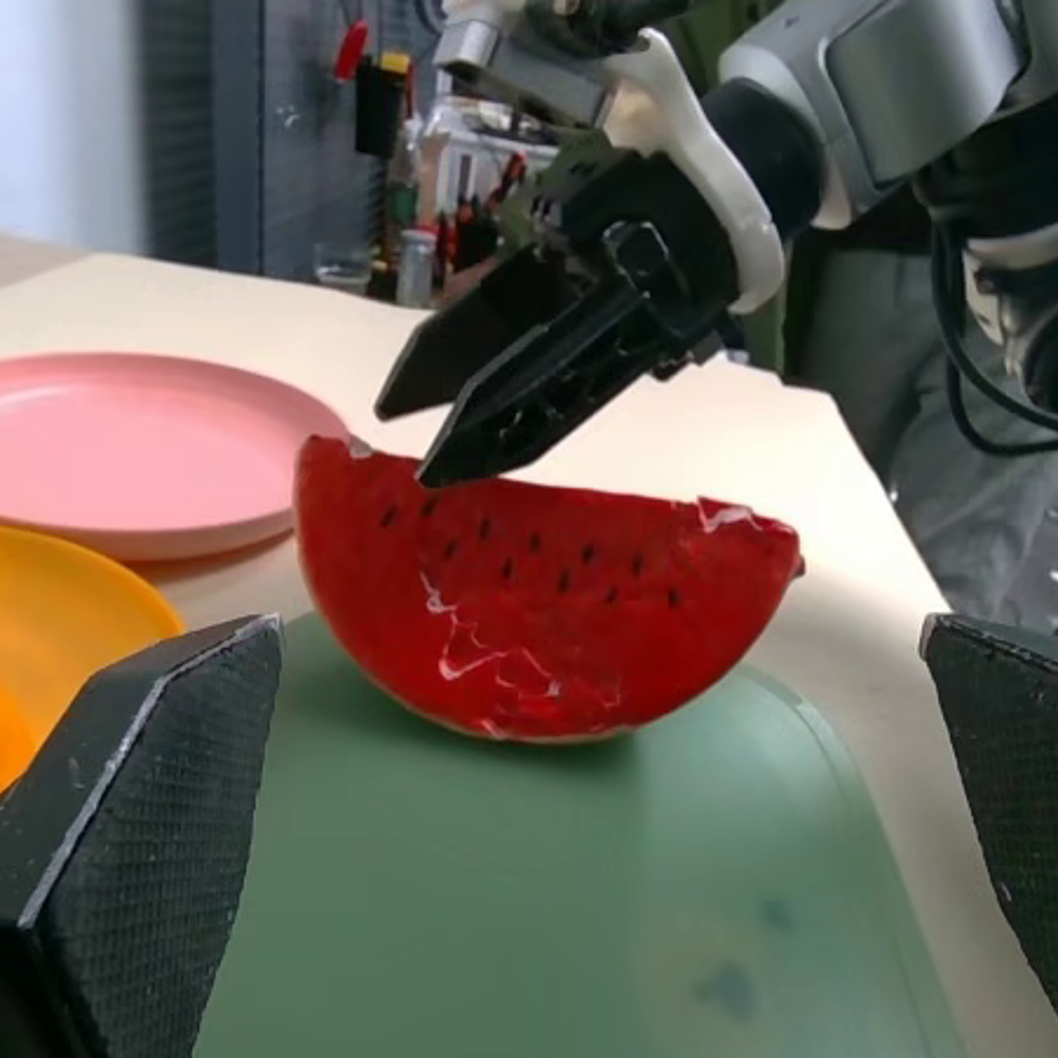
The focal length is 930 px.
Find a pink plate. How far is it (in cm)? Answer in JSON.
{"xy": [146, 458], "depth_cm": 42.2}
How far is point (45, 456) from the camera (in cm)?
40.5
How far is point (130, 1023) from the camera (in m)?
0.065
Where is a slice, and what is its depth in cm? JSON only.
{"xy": [526, 611], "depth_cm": 27.8}
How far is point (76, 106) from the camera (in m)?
0.984
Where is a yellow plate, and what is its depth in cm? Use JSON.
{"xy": [45, 608], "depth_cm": 30.3}
